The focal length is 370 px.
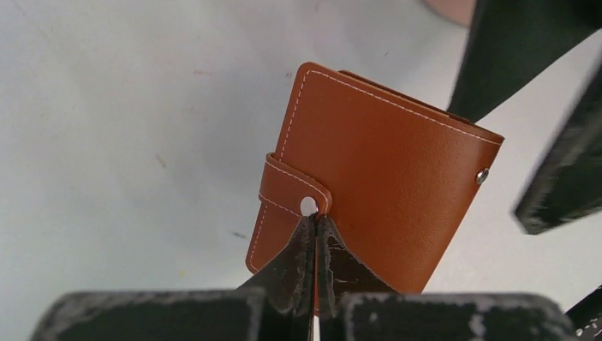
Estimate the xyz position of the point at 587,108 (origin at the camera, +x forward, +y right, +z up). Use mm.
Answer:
(98, 80, 17)

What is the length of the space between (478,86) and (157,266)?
21.5cm

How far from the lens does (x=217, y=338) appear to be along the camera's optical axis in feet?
0.103

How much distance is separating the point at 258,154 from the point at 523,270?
8.11 inches

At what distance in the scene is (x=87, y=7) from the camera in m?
0.261

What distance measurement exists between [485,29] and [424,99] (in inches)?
4.06

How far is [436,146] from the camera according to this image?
0.128 meters

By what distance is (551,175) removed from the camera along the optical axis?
0.111m

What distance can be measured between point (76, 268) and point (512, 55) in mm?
274

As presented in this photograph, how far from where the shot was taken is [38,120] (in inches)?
9.69

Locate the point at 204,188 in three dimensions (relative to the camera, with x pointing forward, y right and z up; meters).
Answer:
(0.246, -0.063, -0.012)

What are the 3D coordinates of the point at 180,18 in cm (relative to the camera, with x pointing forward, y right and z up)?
(26.4, -8.4, 10.6)

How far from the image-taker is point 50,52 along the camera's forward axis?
254mm

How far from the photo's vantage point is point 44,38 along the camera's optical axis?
0.838 feet

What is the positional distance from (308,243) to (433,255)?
2.37 inches

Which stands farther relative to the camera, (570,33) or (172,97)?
(172,97)

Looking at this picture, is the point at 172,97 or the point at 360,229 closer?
the point at 360,229

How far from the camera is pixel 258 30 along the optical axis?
26.7 centimetres

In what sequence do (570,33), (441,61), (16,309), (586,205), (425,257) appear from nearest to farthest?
(586,205), (425,257), (570,33), (16,309), (441,61)

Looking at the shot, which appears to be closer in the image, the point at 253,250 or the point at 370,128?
the point at 370,128

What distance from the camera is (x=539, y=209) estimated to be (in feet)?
0.387

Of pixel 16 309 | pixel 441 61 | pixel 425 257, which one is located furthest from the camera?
pixel 441 61

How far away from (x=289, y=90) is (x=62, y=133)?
0.150 metres
